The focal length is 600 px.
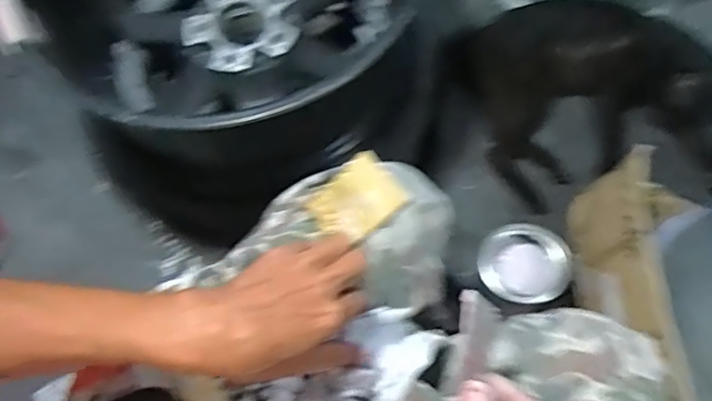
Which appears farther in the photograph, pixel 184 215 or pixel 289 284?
pixel 184 215

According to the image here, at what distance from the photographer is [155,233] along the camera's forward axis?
3.112 ft

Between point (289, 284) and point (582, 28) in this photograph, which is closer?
point (289, 284)

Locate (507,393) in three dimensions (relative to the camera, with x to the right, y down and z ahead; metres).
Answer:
(0.089, 0.113, 0.351)

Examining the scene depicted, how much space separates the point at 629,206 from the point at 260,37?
20.43 inches

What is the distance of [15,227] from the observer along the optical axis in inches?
38.73

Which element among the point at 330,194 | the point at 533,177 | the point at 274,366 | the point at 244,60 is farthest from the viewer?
the point at 533,177

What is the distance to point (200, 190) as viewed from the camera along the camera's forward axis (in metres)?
0.80

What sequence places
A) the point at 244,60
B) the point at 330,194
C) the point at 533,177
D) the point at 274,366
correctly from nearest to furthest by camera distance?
1. the point at 274,366
2. the point at 330,194
3. the point at 244,60
4. the point at 533,177

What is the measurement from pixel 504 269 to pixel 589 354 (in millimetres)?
418

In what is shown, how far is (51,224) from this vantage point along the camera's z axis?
98.8cm

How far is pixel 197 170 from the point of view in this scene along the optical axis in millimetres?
806

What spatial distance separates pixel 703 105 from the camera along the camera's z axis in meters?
0.95

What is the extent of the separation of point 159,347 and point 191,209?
0.47 m

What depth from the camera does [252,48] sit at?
81.2 centimetres

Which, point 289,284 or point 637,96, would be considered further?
point 637,96

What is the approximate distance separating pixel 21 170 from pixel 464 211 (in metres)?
0.74

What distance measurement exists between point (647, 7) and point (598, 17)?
193 millimetres

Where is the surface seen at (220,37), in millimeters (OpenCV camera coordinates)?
(-186, -224, 824)

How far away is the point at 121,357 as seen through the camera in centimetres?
39.1

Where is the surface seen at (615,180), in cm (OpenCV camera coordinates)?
(34.8, -2.7, 80.5)

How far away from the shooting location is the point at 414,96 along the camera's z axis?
852mm

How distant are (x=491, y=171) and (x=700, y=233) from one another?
310mm
